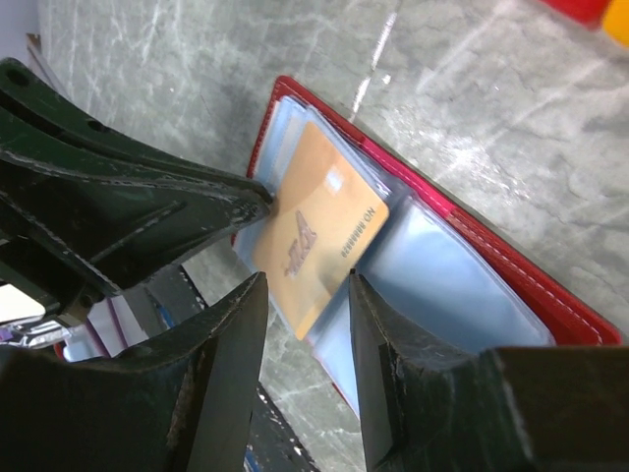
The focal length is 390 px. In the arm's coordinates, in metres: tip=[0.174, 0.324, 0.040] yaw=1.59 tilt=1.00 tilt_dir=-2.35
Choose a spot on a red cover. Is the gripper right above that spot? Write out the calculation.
Red cover: at (571, 320)
Going straight down, the gripper lands at: (331, 274)
Gap right in the picture ~ 0.082 m
Gap up in the picture ~ 0.004 m
Picture right, in the arm's axes = (cos(yaw), sin(yaw)) = (cos(1.59), sin(1.59)) = (-0.019, 1.000)
Picture up, in the arm's axes = (-sin(yaw), cos(yaw)) = (-1.000, -0.019)
Move = gap right * picture right + gap up * picture up = 0.082 * (-0.019, 1.000) + 0.004 * (-1.000, -0.019) = (-0.006, 0.082) m
Goal = tip + move = (0.174, 0.324) + (-0.006, 0.082) = (0.168, 0.406) m
Distance to move = sqrt((-0.006)**2 + 0.082**2) = 0.082 m
Lined up (within 0.02 m)? 0.082 >= 0.02, so no
